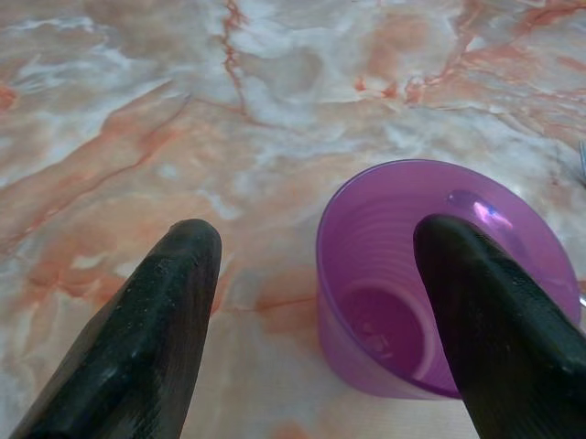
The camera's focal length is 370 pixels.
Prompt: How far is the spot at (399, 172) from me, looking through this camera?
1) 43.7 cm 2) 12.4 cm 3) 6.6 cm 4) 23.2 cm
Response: 2) 12.4 cm

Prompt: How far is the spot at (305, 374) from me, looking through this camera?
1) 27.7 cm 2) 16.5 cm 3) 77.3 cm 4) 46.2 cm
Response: 2) 16.5 cm

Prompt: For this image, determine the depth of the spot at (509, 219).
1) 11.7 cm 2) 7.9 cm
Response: 1) 11.7 cm

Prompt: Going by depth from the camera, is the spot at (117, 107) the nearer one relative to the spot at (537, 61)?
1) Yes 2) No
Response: 1) Yes

